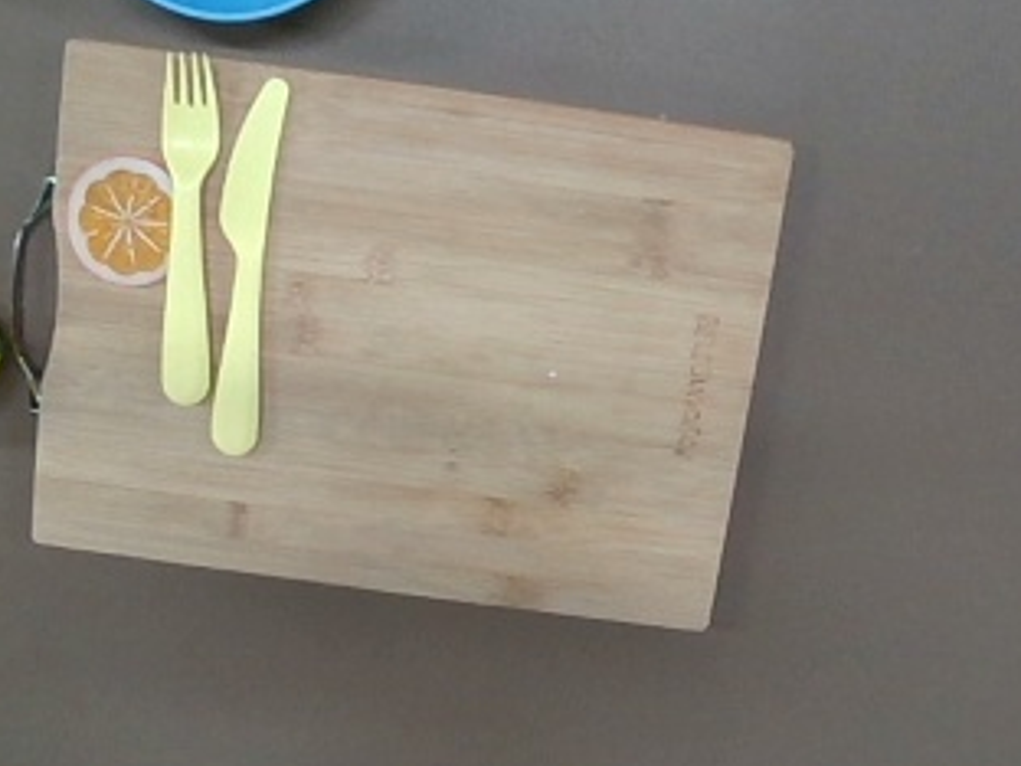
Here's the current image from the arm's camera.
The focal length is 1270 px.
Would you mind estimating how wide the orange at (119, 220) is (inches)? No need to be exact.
Roughly 2 inches.
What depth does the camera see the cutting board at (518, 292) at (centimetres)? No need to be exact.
Roughly 59 centimetres.
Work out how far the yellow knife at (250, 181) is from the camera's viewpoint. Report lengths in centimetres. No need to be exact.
Roughly 57 centimetres.
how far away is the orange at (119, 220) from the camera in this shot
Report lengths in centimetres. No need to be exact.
Roughly 57 centimetres.
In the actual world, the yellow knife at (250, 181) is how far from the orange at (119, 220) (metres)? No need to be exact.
Roughly 0.06 metres.
